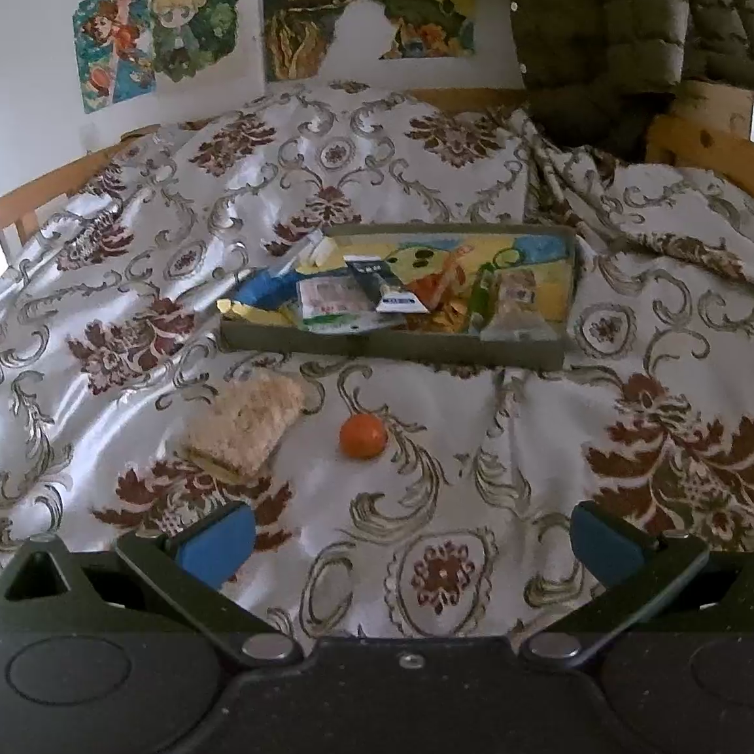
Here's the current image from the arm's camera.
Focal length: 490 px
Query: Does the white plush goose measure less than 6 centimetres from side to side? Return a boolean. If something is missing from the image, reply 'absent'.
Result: absent
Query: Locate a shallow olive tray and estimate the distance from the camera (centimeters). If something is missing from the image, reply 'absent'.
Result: column 394, row 350, 44.4 centimetres
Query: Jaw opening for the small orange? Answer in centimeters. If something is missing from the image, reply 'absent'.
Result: I'd estimate 3.8 centimetres.
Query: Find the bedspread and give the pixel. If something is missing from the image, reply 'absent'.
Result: column 701, row 342
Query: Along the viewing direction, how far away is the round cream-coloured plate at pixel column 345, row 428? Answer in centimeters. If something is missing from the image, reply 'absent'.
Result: absent
